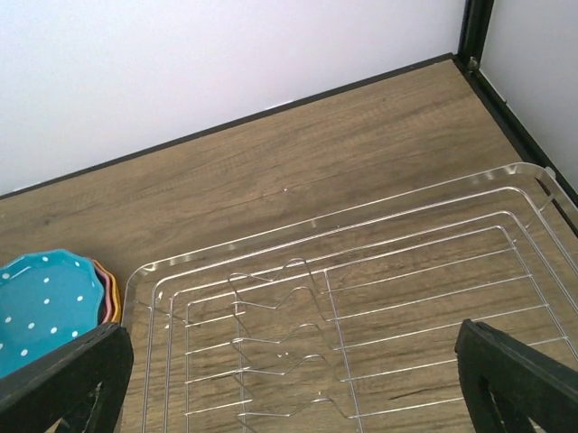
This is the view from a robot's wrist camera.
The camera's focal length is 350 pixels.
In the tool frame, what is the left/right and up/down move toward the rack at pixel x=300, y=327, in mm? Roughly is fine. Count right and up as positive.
(10, -208)
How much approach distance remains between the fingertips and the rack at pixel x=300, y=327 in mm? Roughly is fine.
233
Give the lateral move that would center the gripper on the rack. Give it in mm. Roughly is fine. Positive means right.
10
